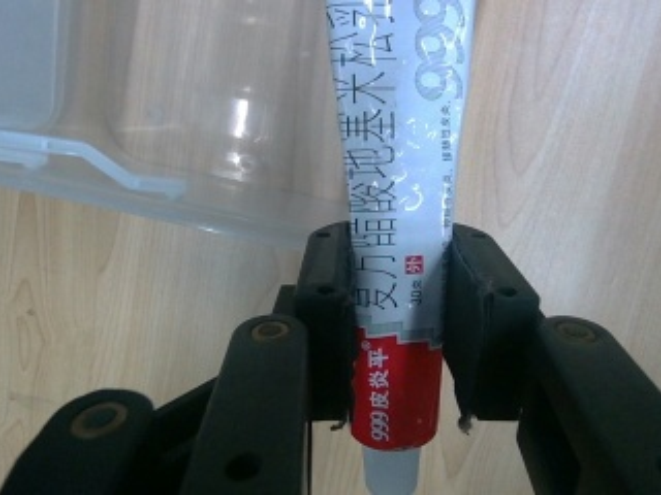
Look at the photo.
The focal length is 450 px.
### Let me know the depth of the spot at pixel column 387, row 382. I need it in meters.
It's about 0.097 meters away.

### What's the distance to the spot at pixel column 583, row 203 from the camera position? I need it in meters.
The camera is 0.226 meters from the spot at pixel column 583, row 203.

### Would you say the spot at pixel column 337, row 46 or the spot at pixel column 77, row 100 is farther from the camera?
The spot at pixel column 77, row 100, by depth.

